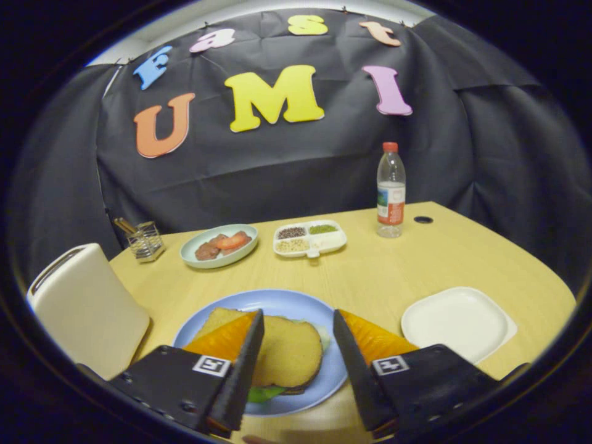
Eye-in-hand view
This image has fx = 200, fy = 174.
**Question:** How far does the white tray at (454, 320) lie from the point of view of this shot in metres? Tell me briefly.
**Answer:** Close to 0.148 m.

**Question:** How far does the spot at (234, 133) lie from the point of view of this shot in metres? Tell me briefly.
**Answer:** Close to 0.644 m.

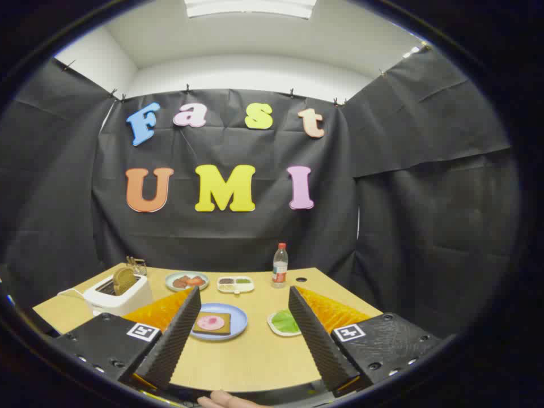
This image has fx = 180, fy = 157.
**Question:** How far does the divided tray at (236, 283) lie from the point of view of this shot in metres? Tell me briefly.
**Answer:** Close to 0.716 m.

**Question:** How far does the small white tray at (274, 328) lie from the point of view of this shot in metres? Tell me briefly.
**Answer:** Close to 0.398 m.

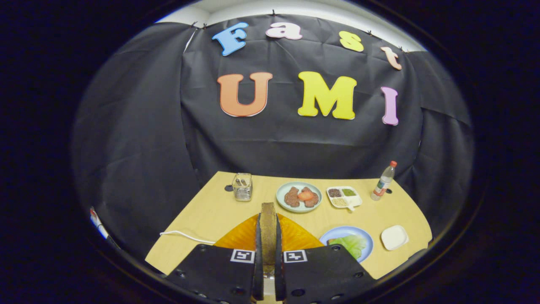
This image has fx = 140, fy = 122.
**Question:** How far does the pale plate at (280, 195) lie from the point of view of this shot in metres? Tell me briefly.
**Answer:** Close to 0.571 m.

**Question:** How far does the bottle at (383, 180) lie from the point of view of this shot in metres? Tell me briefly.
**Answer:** Close to 0.453 m.

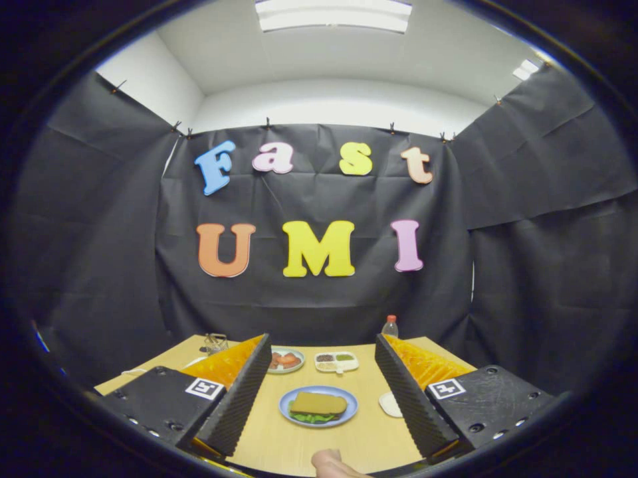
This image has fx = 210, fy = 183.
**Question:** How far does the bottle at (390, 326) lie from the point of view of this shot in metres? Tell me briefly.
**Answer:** Close to 0.656 m.

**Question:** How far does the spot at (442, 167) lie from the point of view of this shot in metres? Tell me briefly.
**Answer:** Close to 1.099 m.

